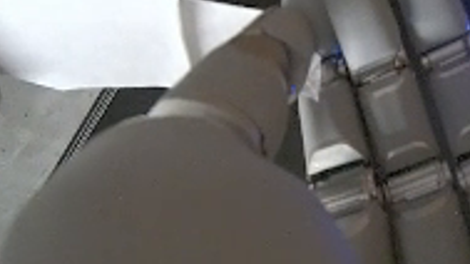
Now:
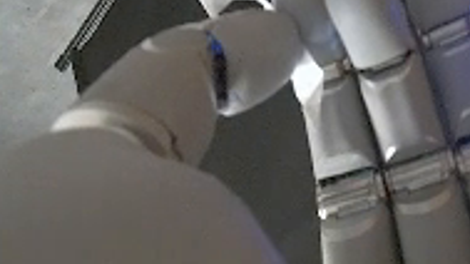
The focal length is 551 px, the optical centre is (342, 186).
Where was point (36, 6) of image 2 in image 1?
[11, 145]
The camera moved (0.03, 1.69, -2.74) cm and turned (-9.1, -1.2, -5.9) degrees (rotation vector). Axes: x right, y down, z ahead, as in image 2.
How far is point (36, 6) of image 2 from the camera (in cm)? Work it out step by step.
Match in image 1: (11, 145)
Lens distortion: small, but non-square pixels can throw off triangulation
Depth ≈ 101.8 cm
